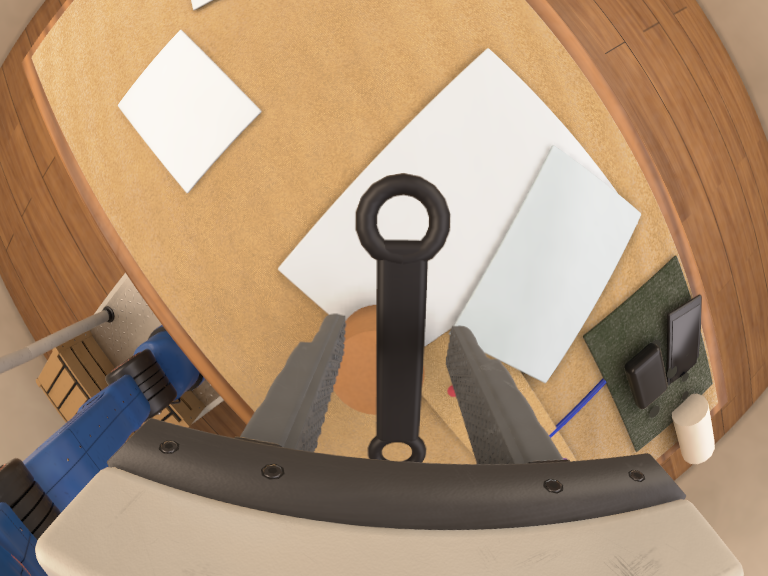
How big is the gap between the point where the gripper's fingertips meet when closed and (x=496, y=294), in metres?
0.314

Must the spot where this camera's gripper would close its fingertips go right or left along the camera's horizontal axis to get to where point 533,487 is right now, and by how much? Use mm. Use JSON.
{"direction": "right", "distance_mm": 24}

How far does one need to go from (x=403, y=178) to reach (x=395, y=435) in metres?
0.154

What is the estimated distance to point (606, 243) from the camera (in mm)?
464

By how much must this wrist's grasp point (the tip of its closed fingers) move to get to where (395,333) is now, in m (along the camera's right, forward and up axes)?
(-0.001, -0.001, 0.004)

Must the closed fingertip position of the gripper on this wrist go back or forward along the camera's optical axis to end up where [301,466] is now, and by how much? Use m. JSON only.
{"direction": "back", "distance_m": 0.138}

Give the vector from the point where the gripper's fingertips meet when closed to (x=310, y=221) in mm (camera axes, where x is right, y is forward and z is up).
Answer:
(-105, 274, 118)

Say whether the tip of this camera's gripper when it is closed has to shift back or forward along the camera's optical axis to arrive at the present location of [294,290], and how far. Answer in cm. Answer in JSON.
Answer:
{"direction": "forward", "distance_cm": 29.5}

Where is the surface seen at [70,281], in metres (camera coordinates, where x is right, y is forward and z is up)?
(-1.477, 1.298, 0.031)

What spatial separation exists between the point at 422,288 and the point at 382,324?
30mm

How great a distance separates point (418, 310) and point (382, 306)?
0.020m

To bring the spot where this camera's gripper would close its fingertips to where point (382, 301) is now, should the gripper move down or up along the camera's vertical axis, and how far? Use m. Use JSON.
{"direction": "up", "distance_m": 0.022}

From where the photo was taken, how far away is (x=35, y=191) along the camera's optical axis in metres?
1.200

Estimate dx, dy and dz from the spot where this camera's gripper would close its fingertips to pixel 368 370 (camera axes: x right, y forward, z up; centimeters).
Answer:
(-2.5, 20.7, -6.5)

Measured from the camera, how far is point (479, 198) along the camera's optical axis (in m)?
0.462

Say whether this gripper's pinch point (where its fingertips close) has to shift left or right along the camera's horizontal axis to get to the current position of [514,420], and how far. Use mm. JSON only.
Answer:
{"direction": "right", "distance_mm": 35}

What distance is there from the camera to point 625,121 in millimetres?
436

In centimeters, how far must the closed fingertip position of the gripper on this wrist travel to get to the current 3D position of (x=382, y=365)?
1.8

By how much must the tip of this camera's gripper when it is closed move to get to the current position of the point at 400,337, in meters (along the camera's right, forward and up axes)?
(0.002, -0.001, 0.002)

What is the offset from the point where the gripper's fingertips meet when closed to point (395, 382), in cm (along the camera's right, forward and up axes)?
(0.0, 0.6, -2.6)
